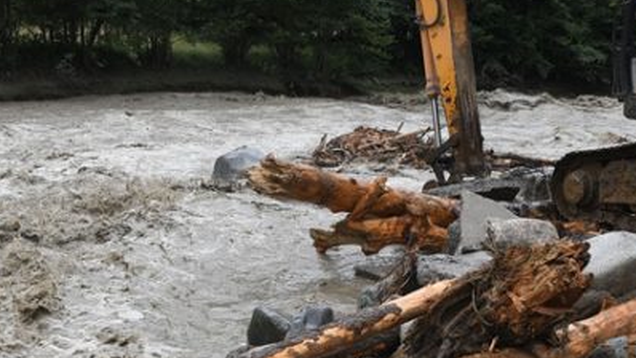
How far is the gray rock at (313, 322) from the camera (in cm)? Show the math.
Endpoints: (285, 335), (335, 313)
Real size ≈ 35.9 cm
Apparent size = √((335 - 285)² + (335 - 313)²) = 55 px
Focal length ≈ 1190 px
Depth = focal length × real size / apparent size = 1190 × 35.9 / 55 = 776.7 cm
